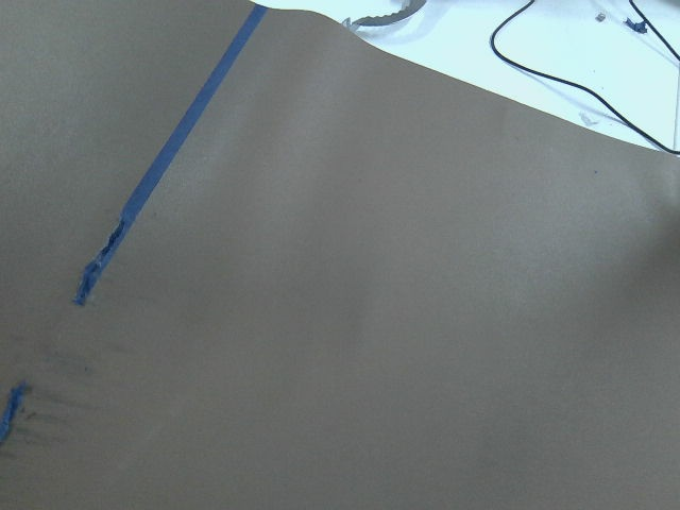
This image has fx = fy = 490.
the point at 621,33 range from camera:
0.589 m
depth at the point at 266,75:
0.357 m
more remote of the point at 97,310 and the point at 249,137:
the point at 249,137
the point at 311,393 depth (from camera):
0.273 m
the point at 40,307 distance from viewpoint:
0.272 m
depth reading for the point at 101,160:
0.313 m
